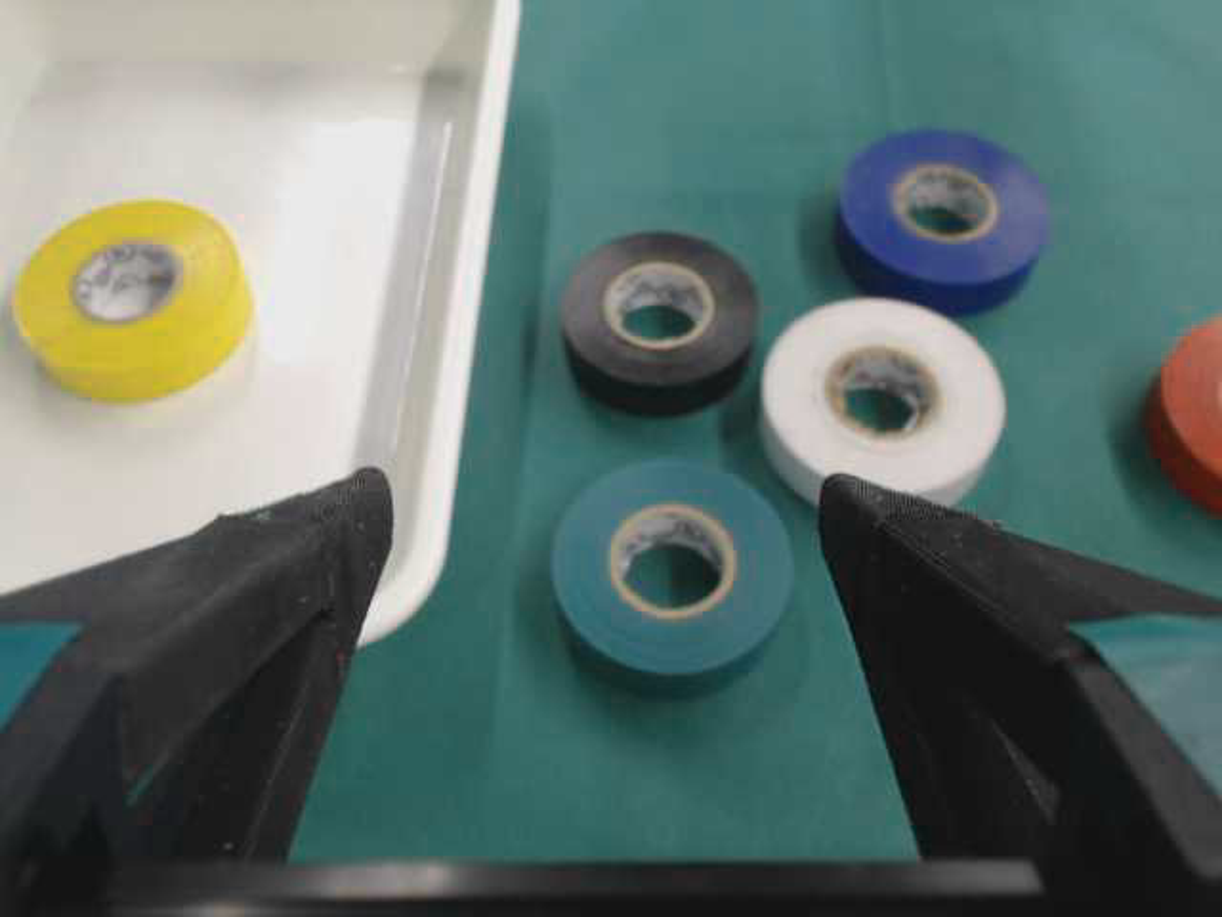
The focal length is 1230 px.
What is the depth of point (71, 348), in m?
0.398
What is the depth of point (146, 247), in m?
0.424
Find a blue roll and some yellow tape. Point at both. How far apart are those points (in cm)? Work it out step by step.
Blue roll: pixel (944, 214), depth ≈ 46.2 cm
Yellow tape: pixel (134, 306), depth ≈ 43.1 cm
Difference in the image plane ≈ 29.7 cm
Depth difference = 46.2 - 43.1 = 3.1 cm
Distance = √(difference in the image plane² + depth difference²) = √(29.7² + 3.1²) = 29.9 cm
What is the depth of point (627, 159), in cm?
48.1
